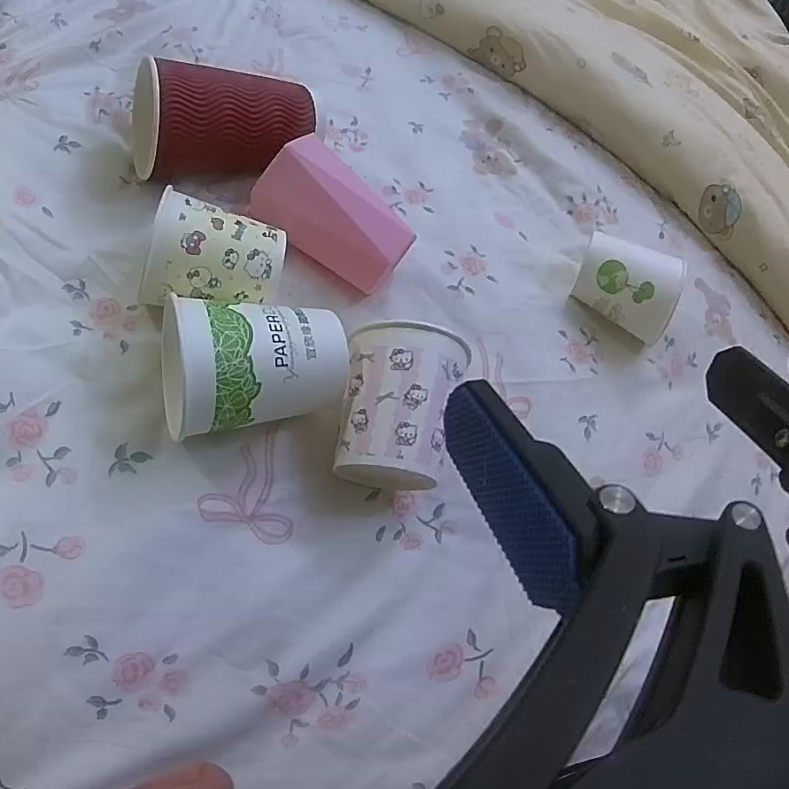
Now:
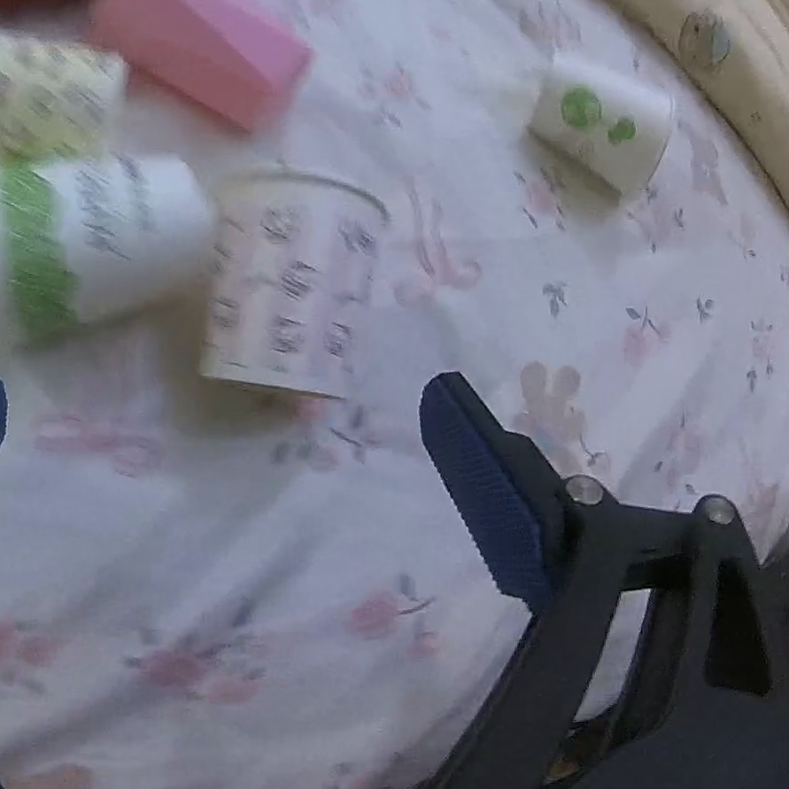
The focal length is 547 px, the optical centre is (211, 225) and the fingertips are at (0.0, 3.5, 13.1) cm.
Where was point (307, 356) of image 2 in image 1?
[418, 449]
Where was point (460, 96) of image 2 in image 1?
[519, 271]
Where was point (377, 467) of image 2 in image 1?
[451, 547]
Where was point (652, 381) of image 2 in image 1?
[666, 488]
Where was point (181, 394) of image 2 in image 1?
[310, 484]
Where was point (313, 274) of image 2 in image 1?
[423, 393]
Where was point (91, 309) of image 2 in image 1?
[260, 414]
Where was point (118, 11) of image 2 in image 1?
[275, 193]
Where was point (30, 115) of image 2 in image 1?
[219, 266]
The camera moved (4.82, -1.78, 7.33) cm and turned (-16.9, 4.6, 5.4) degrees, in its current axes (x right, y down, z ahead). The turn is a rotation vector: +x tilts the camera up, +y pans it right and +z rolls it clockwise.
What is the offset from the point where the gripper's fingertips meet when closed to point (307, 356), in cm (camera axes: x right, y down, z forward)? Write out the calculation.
In image 1: (418, 449)
Lens distortion: too large to triangulate
Depth ≈ 16.6 cm
Right of the camera ≈ 3.0 cm
Down from the camera ≈ 4.1 cm
Offset = (right, down, depth) - fingertips = (3.0, 4.1, 16.6) - (0.0, 3.5, 13.1) = (3.0, 0.6, 3.5) cm
Would closing now pinch that exact spot? no
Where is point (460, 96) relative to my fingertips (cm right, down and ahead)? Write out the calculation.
In image 1: (519, 271)
Lens distortion: too large to triangulate
Depth ≈ 28.8 cm
Right of the camera ≈ 14.5 cm
Down from the camera ≈ -7.5 cm
Offset = (right, down, depth) - fingertips = (14.5, -7.5, 28.8) - (0.0, 3.5, 13.1) = (14.5, -11.0, 15.7) cm
Would closing now pinch that exact spot? no
